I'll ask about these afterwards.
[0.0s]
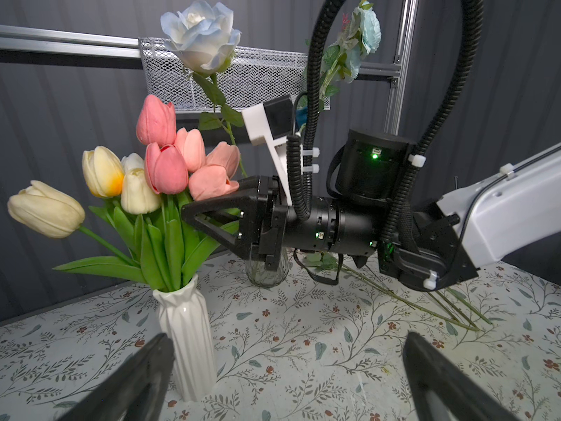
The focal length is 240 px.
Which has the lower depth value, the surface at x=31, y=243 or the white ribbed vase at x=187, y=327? The white ribbed vase at x=187, y=327.
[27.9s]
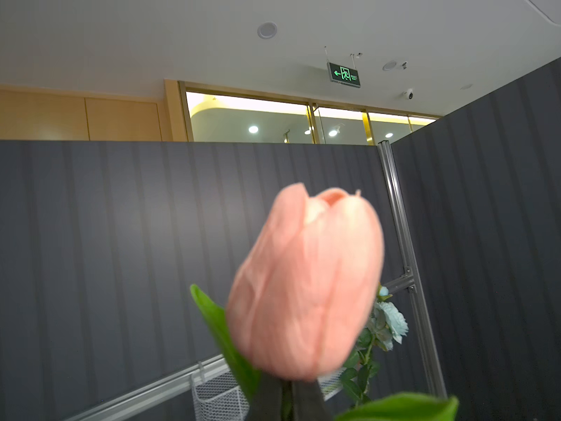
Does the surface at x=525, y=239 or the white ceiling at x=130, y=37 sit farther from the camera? The white ceiling at x=130, y=37.
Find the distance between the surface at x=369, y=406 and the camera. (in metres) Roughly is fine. Around 0.08 m.
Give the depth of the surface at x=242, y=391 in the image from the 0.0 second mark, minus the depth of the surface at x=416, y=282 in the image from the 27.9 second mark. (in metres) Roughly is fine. -0.50 m.
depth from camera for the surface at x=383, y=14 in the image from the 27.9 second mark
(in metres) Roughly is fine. Around 1.69 m.
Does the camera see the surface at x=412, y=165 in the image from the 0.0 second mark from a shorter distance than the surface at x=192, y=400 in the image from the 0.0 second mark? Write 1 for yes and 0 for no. 1
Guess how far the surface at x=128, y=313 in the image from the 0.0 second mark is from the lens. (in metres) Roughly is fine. Around 0.48 m.
